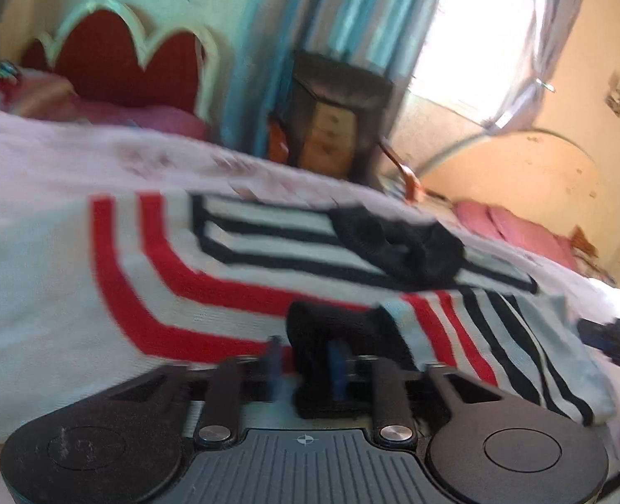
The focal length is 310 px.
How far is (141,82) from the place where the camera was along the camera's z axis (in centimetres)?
120.9

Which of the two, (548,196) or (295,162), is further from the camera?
(548,196)

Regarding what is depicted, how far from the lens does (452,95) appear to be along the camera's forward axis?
1343mm

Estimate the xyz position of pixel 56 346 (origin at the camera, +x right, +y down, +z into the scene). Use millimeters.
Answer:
(-123, 44, 107)

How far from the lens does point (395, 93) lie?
1.227 meters

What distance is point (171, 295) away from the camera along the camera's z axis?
0.521ft

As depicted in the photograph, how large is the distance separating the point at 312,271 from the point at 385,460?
0.547ft

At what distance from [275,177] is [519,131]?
5.485ft

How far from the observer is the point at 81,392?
9.5 centimetres

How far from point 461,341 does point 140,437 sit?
20.4cm

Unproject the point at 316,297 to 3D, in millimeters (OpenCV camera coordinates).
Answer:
(4, 29, 195)

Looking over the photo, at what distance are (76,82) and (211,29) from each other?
794 millimetres

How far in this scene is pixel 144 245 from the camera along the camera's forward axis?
179 mm

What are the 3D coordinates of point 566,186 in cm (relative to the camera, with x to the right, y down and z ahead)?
(164.9, -45.3, 145.8)

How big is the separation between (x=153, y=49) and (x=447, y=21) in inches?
56.28

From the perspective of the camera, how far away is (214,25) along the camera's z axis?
44.43 inches

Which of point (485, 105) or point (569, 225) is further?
point (569, 225)

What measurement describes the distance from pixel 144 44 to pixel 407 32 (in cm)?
122.8

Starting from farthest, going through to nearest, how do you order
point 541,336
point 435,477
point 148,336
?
point 541,336 → point 148,336 → point 435,477

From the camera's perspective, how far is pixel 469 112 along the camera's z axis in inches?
54.37

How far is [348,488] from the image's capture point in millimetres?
46

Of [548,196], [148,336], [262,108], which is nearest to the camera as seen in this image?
[148,336]
